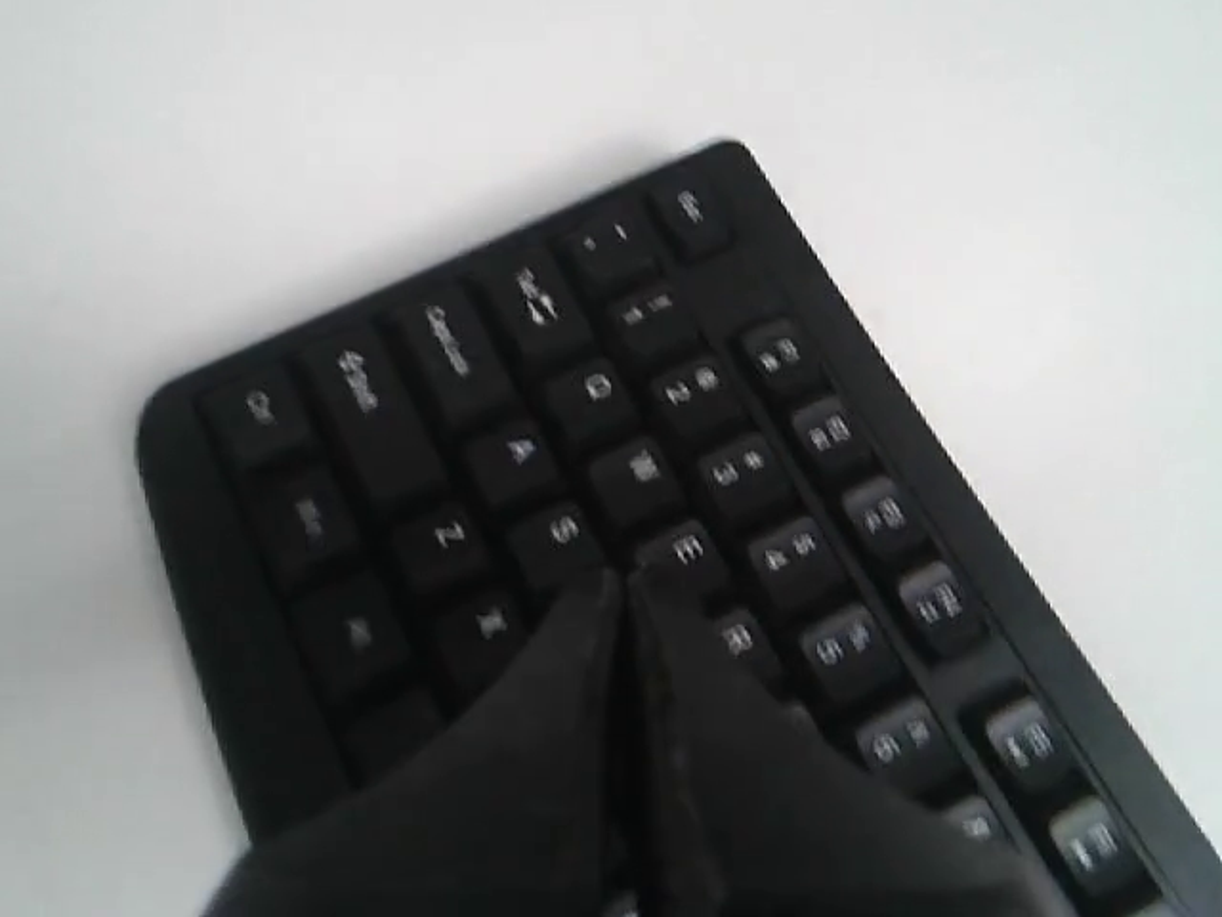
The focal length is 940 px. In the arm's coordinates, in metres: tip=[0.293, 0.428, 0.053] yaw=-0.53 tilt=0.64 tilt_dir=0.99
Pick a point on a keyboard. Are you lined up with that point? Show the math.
Keyboard: at (642, 381)
Going straight down, the gripper lands at: (596, 688)
Gap right in the picture: about 0.007 m
Gap up in the picture: about 0.057 m
Picture right, in the arm's axes = (cos(yaw), sin(yaw)) = (cos(-0.53), sin(-0.53)) = (0.863, -0.506)
Picture up, in the arm's axes = (-sin(yaw), cos(yaw)) = (0.506, 0.863)
Move = gap right * picture right + gap up * picture up = 0.007 * (0.863, -0.506) + 0.057 * (0.506, 0.863) = (0.035, 0.046) m
New position = tip + move = (0.293, 0.428) + (0.035, 0.046) = (0.328, 0.474) m
Distance to move = sqrt(0.035^2 + 0.046^2) = 0.058 m
Lined up (within 0.02 m)? 0.058 >= 0.02, so no
